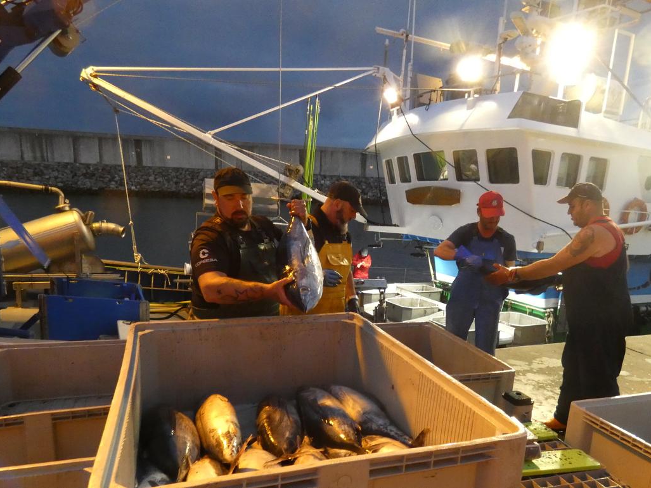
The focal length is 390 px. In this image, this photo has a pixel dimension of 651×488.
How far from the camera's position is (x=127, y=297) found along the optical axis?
509 centimetres

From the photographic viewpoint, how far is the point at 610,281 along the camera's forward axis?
279 centimetres

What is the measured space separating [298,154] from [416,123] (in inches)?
1028

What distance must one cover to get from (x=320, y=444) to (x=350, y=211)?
1.80 m

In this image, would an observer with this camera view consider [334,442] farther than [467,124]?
No

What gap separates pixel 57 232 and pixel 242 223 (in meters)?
5.26

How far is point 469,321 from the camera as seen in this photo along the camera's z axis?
4.03 m

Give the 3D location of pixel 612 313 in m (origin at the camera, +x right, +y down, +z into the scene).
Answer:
(2.09, 0.50, 2.80)

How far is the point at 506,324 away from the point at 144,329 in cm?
709

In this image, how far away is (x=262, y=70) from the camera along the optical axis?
7.18 metres

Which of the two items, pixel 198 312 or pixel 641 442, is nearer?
pixel 641 442

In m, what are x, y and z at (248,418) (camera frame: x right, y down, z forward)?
(-0.38, 0.85, 1.91)

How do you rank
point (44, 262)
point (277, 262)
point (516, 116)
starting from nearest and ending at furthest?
point (277, 262), point (44, 262), point (516, 116)

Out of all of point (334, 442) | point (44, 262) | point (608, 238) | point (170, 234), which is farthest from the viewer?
point (170, 234)

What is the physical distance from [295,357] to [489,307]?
8.42 feet

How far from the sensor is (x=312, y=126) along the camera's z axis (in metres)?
8.57

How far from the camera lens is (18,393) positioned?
2.01m

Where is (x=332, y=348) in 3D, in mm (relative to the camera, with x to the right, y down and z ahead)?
(39, 563, 2105)

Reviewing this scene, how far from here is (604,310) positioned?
281 centimetres

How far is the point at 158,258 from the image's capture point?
1870 cm

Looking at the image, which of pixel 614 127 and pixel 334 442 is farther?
pixel 614 127

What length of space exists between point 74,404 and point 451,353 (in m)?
2.01

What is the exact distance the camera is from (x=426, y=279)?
17696 millimetres
